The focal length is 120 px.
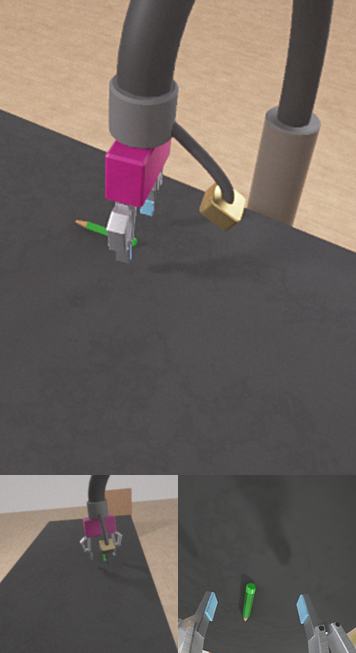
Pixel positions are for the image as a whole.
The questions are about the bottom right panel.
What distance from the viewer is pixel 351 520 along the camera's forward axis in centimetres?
8.5

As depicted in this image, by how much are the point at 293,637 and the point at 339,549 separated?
0.232 m

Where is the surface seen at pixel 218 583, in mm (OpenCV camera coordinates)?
(-56, 24, 128)

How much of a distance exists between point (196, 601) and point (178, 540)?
10.4 centimetres

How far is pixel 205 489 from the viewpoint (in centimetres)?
6.9

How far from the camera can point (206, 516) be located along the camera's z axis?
0.083 meters

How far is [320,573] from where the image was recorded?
12.1 cm

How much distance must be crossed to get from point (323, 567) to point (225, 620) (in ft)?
0.577

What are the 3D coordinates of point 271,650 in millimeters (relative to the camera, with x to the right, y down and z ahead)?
(20, 294, 329)

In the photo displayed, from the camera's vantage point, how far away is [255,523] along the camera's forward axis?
88 mm

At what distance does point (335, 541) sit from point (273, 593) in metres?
0.089

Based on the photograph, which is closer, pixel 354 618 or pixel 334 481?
pixel 334 481

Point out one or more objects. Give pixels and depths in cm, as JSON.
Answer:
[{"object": "pencil", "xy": [248, 600], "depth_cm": 13.0}]

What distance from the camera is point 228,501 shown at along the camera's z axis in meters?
0.077

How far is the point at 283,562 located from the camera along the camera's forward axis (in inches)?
4.38

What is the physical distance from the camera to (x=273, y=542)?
0.323ft
